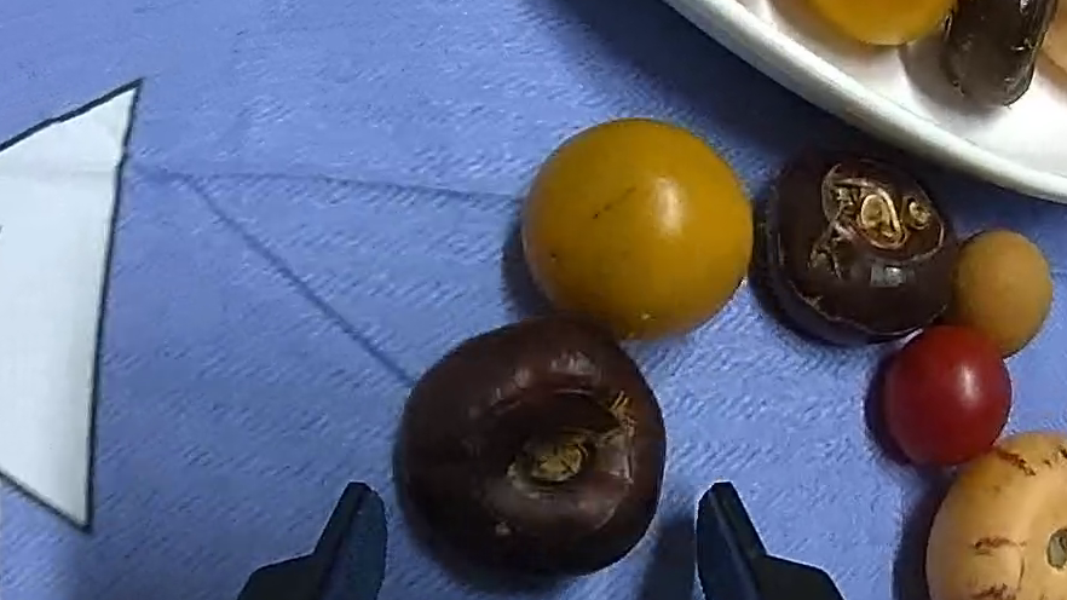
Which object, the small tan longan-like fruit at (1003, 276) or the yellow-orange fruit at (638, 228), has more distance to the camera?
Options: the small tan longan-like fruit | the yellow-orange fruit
the small tan longan-like fruit
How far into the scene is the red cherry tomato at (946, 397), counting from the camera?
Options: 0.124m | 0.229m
0.124m
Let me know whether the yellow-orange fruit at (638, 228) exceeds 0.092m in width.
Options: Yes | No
No
